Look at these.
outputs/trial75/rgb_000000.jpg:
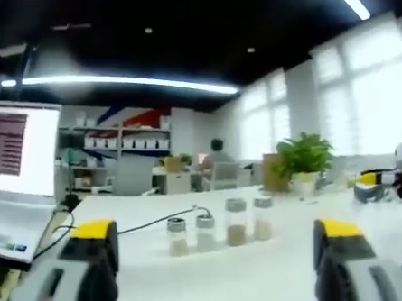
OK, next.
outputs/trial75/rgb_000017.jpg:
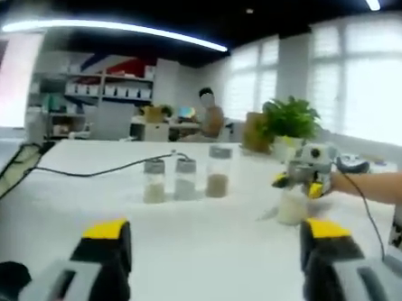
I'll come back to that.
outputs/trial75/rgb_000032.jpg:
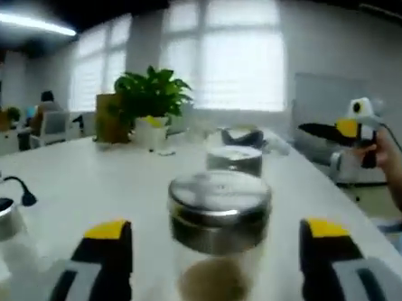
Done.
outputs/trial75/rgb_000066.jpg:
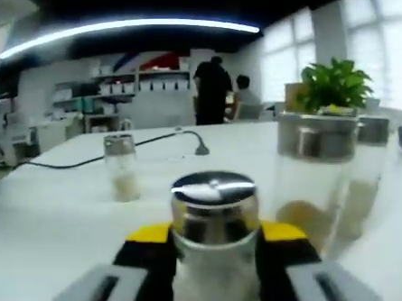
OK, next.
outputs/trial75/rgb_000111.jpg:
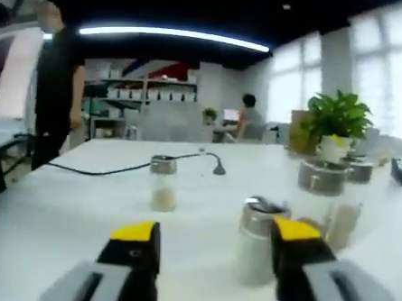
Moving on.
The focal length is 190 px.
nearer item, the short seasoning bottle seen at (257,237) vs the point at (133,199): The short seasoning bottle seen at (257,237)
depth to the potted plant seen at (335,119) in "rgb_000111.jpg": 72 centimetres
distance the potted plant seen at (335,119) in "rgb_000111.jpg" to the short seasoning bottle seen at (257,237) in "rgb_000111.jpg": 85 centimetres
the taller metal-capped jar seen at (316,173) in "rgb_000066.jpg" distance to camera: 9 centimetres
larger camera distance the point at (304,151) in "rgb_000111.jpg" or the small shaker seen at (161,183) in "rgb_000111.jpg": The point at (304,151) in "rgb_000111.jpg"
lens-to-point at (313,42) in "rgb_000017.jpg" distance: 220 centimetres
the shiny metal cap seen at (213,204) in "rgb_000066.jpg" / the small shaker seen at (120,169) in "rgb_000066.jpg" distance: 19 centimetres
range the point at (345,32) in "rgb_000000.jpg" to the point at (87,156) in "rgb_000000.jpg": 630 centimetres
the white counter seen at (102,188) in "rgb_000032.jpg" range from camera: 37 centimetres
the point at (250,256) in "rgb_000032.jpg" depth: 8 centimetres
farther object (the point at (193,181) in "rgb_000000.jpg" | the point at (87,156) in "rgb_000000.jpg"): The point at (87,156) in "rgb_000000.jpg"
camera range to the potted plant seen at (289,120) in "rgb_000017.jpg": 96 centimetres
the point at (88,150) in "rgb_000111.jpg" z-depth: 70 centimetres
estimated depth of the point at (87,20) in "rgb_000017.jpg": 237 centimetres
